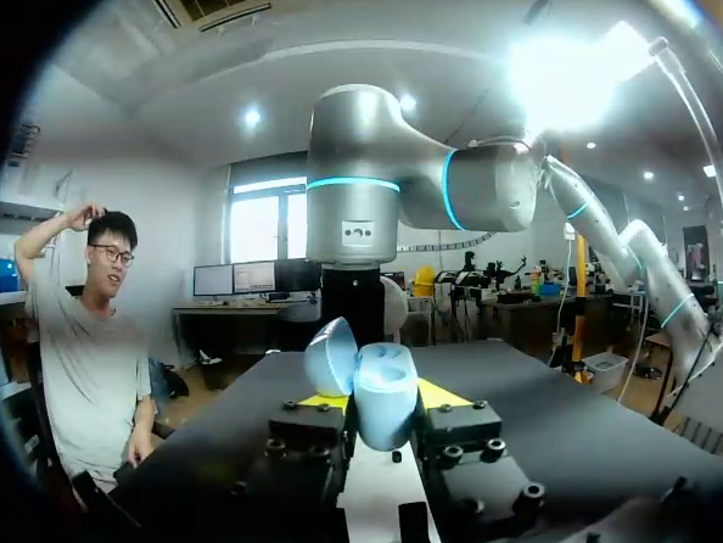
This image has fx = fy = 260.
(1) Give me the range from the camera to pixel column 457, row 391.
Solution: ~391 mm
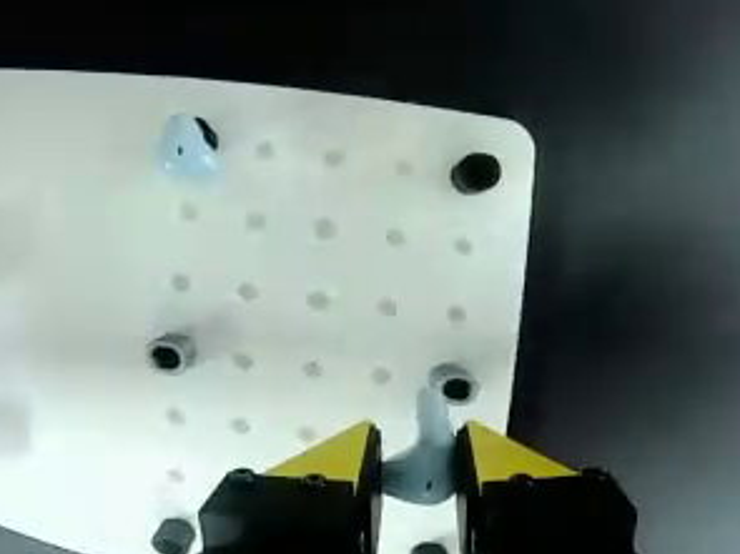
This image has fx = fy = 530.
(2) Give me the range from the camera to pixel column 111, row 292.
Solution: ~146 mm
